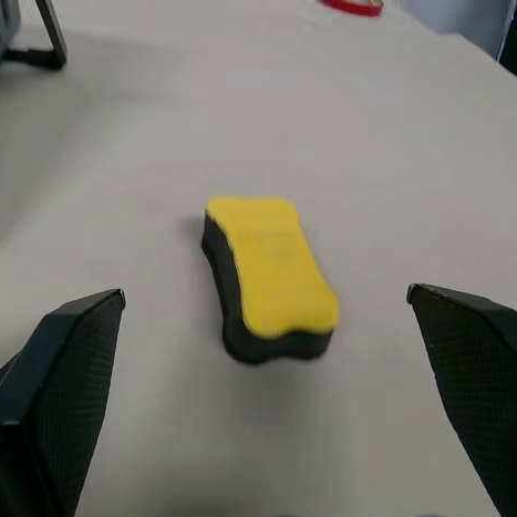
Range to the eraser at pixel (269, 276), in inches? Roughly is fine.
6 in
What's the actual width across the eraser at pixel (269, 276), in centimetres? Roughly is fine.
4 cm
